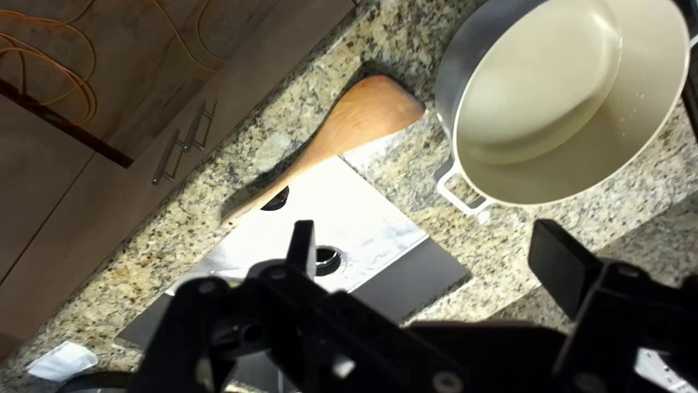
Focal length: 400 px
- camera proximity the point at [54, 212] vs the point at [530, 28]: point at [530, 28]
- the point at [124, 209] depth estimate (millimetres): 788
- distance from the point at [54, 212] to the point at [47, 316] (millimetres): 477
- the point at [8, 337] depth value (millimetres): 765
- the point at [237, 313] vs the point at [557, 375] closest: point at [557, 375]
- depth to the point at [47, 316] (millimetres): 644
